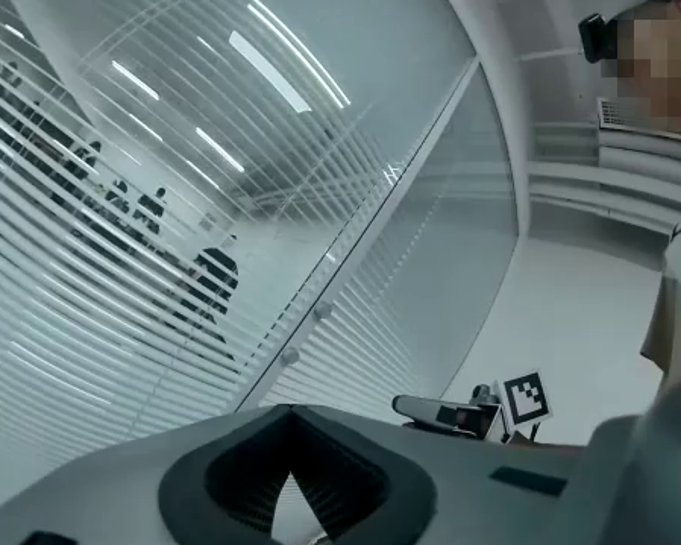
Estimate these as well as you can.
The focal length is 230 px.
Let me check the distance from the point at [100, 325] to the point at [266, 202].
1. 13.0 inches 2. 6.5 inches
-> 1
Depth reading at the point at [355, 343]?
1. 15.5 inches 2. 23.4 inches
-> 2
The point at [281, 225] or the point at [100, 325], which one's closer?
1. the point at [281, 225] 2. the point at [100, 325]
-> 2
If I'm looking through this camera, how far away is the point at [266, 202]?
1. 60.9 inches 2. 14.4 inches 3. 29.6 inches 4. 7.0 inches
-> 2
How much distance separates the camera from the point at [196, 278]?
1. 24.3 inches 2. 12.2 inches 3. 48.2 inches
-> 2
how far between the point at [173, 295] and the point at [477, 237]
1. 44.9 inches 2. 115.5 inches 3. 28.0 inches 4. 72.0 inches
-> 1
What's the depth of the point at [173, 295] in this frame?
1. 11.3 inches 2. 18.8 inches
-> 1
What distance is there between the point at [196, 278] and the point at [355, 343]?
1. 16.9 inches 2. 31.7 inches
-> 1
